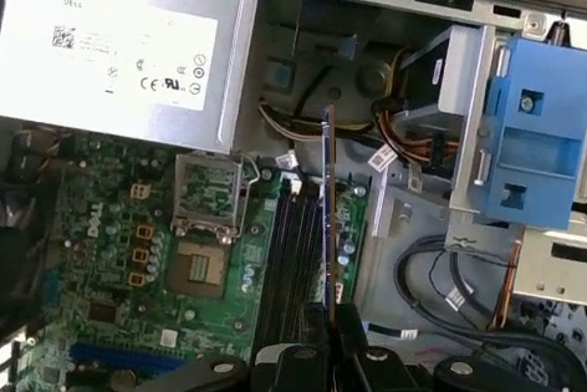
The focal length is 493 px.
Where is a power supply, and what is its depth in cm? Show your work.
Location: (96, 50)
Endpoints: (0, 30), (241, 74)
Span in the image = √((241 - 0)² + (74 - 30)²) = 245 px
Physical span ≈ 11.4 cm
Distance = focal length × physical span / span in the image = 493 × 11.4 / 245 = 22.9 cm
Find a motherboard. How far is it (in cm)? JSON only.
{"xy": [132, 250], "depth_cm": 37.5}
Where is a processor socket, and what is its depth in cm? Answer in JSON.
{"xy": [204, 224], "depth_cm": 37.0}
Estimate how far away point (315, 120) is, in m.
0.373
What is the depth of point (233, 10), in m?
0.228
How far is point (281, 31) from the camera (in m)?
0.379
